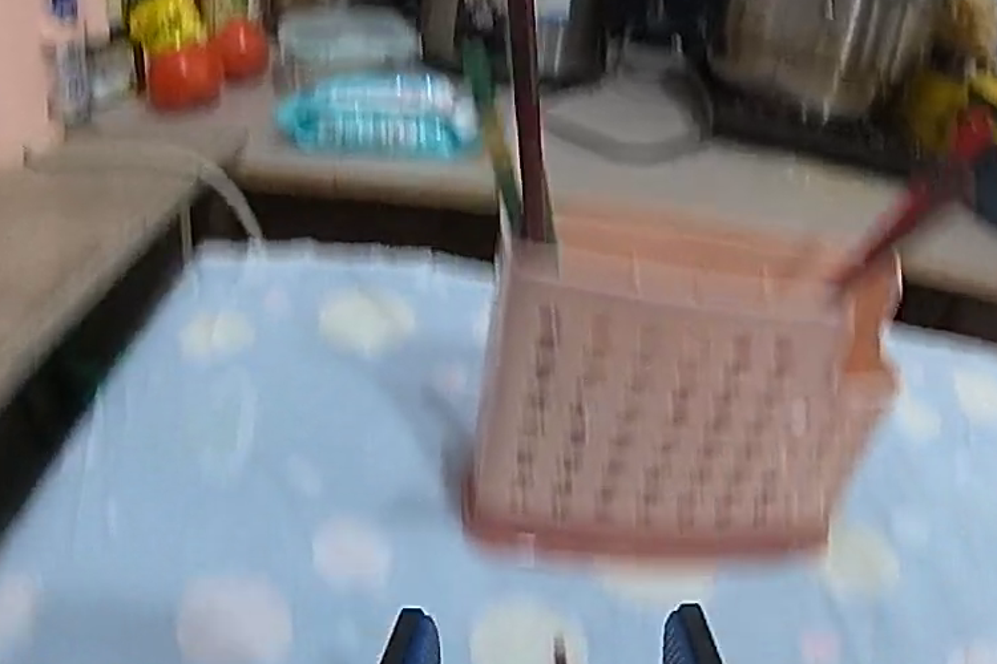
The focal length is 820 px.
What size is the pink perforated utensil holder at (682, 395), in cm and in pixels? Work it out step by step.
True span ≈ 15.1 cm
Edge pixels: (663, 559), (712, 229)
Span in pixels = √((712 − 663)² + (559 − 229)²) = 334 px
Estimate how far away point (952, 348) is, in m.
0.606
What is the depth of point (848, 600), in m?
0.371
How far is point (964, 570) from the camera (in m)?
0.397
